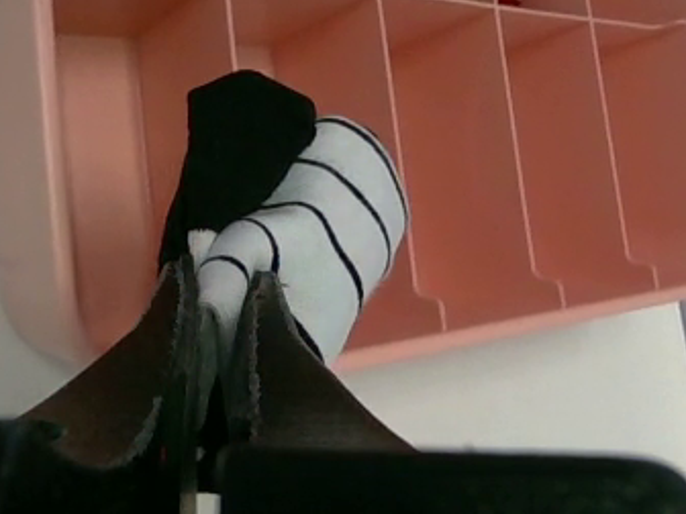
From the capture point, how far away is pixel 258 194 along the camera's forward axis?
157 millimetres

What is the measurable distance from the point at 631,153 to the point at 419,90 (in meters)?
0.115

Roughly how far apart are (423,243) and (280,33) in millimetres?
108

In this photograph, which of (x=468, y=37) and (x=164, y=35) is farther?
(x=468, y=37)

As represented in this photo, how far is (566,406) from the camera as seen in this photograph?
0.411 metres

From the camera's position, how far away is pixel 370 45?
0.883ft

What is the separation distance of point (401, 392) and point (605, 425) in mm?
139

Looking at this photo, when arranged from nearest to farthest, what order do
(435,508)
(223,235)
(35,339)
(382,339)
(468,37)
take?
(435,508)
(223,235)
(35,339)
(382,339)
(468,37)

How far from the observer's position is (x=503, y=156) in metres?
0.306

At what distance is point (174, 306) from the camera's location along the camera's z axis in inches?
4.59

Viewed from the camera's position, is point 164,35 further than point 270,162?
Yes

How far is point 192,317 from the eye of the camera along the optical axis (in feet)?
0.367

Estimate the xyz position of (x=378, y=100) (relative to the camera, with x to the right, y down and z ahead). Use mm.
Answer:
(12, -53, 268)

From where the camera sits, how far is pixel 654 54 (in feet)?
1.225

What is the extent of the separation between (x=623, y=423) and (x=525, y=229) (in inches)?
7.20

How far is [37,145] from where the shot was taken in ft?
0.590

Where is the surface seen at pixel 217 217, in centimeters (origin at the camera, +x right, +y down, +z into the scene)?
(-2.4, -0.8, 15.0)

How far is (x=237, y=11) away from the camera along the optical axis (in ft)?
0.851

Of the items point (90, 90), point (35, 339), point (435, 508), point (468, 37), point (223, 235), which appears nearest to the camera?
point (435, 508)

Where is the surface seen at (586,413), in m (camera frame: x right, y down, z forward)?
(0.120, 0.077, 0.419)

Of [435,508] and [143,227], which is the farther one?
[143,227]

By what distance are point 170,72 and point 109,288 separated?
7.6 centimetres

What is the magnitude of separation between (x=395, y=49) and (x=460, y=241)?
8.5 centimetres
